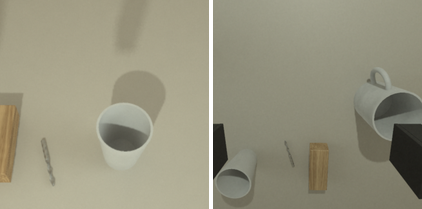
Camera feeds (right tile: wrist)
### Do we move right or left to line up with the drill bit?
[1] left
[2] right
1

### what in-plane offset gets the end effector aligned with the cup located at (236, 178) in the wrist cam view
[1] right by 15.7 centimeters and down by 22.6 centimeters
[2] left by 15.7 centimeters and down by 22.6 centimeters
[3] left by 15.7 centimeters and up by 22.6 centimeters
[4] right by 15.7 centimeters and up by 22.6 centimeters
2

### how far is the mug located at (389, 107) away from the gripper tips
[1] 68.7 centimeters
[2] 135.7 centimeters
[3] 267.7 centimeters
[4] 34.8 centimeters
4

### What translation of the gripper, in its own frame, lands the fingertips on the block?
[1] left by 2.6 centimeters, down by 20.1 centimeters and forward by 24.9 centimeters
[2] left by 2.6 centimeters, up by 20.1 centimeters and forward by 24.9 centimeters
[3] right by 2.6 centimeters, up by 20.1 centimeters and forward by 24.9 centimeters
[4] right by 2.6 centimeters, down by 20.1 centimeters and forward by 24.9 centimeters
4

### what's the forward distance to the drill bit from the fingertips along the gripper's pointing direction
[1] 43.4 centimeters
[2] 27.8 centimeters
2

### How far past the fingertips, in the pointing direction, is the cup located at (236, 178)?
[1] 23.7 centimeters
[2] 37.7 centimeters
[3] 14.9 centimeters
1

